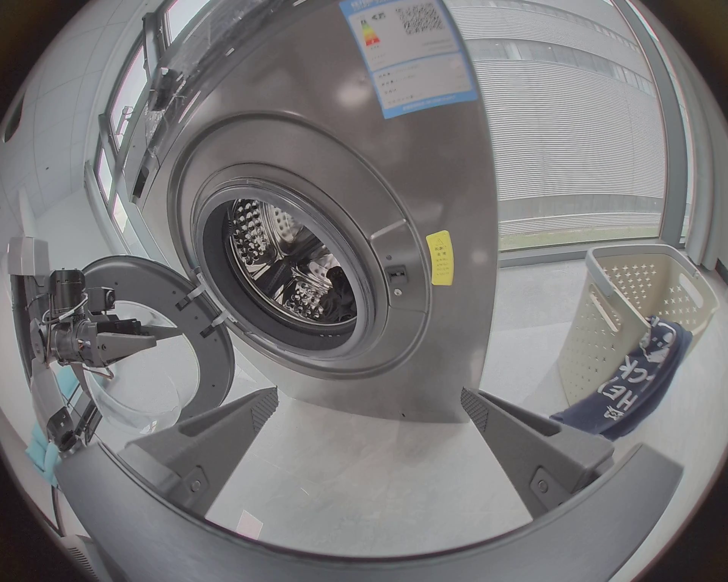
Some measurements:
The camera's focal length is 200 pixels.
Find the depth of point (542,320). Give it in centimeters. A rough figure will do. ~56 centimeters
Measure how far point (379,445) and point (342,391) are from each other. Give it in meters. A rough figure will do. ~0.20 meters
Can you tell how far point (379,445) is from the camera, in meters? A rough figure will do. ~0.44 meters
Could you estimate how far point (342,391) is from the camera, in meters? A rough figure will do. ~0.44 meters
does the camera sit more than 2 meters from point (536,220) no
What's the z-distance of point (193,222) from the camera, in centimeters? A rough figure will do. ~24 centimeters
